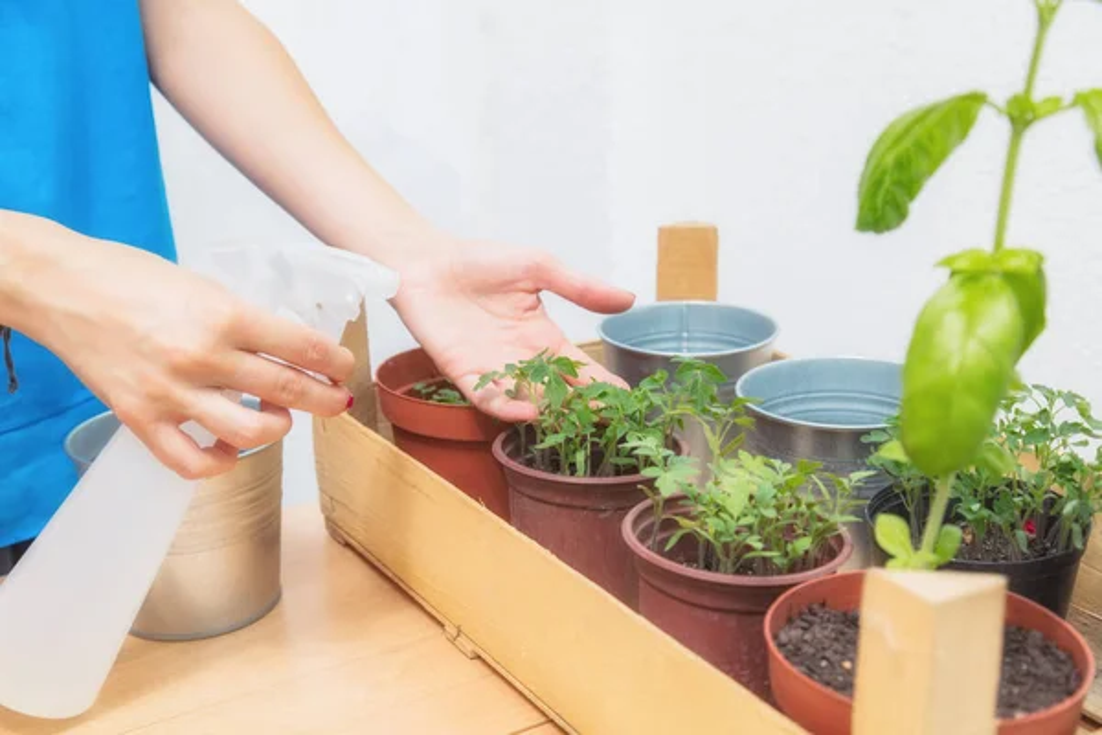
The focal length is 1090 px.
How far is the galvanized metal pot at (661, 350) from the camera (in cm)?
104.2
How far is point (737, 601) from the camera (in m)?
0.633
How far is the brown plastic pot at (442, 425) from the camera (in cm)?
92.3
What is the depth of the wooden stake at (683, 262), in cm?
111.7
